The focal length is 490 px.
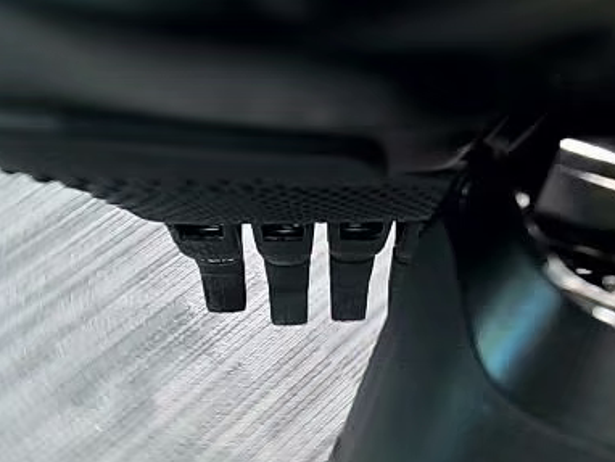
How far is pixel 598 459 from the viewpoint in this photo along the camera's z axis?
5.0cm

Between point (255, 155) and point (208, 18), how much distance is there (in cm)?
2.1

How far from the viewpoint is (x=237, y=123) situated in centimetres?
6.2

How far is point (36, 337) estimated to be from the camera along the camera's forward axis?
0.543m

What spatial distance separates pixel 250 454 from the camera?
0.535 m

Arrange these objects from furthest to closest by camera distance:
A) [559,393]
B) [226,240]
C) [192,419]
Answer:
[192,419] → [226,240] → [559,393]

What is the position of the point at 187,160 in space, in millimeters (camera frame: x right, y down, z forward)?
(-17, -10, 70)

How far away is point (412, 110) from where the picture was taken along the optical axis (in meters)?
0.059

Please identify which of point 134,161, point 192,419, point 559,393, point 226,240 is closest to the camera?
point 559,393

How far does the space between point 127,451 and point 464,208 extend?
568mm

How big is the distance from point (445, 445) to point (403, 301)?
0.065ft

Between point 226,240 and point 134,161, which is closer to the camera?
point 134,161

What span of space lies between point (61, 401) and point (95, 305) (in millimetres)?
110

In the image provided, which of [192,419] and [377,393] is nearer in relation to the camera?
[377,393]

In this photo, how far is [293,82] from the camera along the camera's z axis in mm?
56

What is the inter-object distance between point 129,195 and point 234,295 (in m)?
0.102

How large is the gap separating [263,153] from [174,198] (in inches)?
0.89

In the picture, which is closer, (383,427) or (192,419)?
(383,427)

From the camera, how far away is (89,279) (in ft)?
1.850

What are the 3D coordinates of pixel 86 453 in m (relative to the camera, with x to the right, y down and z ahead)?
(-0.240, 0.242, 0.521)

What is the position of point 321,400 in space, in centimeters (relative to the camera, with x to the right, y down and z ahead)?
(1.6, 19.9, 55.7)

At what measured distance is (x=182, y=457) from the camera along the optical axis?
529 mm

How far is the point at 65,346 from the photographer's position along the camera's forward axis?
0.544 metres
